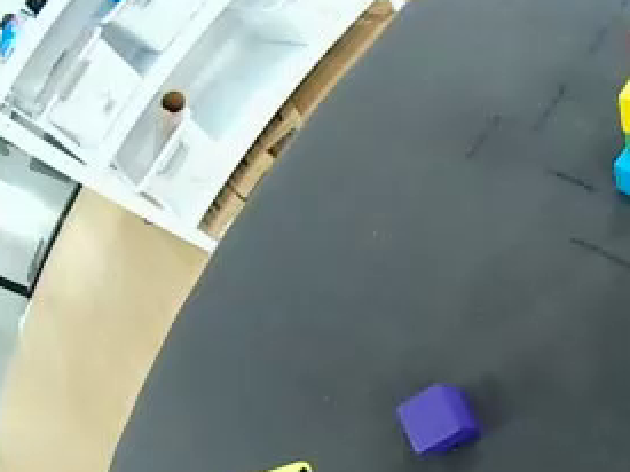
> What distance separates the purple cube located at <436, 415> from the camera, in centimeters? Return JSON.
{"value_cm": 23.9}
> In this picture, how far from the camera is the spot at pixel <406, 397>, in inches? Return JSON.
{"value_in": 11.3}
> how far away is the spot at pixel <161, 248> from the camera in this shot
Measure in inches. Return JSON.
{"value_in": 78.4}
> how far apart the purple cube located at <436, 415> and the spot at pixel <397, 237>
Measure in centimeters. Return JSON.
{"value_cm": 13.9}
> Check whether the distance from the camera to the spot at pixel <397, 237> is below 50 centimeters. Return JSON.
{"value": true}
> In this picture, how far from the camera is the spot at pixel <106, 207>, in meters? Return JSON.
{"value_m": 2.582}
